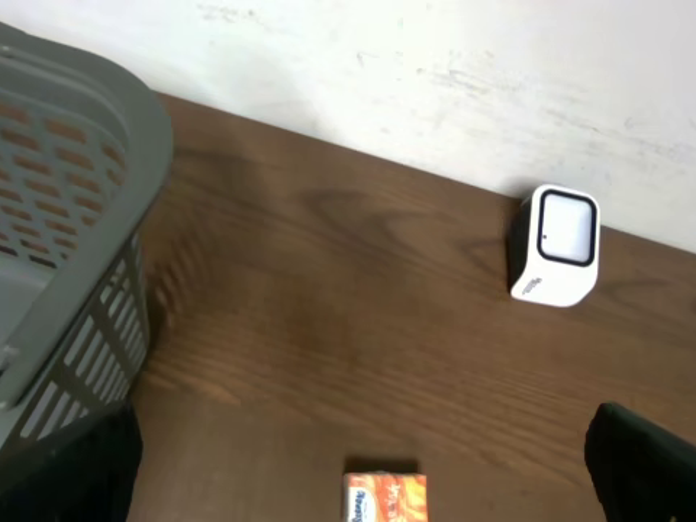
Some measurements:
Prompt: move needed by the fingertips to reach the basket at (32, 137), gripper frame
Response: left: 205 millimeters / up: 14 millimeters / forward: 225 millimeters

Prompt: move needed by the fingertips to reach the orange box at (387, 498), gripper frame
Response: right: 24 millimeters / down: 288 millimeters / forward: 202 millimeters

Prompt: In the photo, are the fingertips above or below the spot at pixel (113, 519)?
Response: above

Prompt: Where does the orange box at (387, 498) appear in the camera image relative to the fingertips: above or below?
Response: below

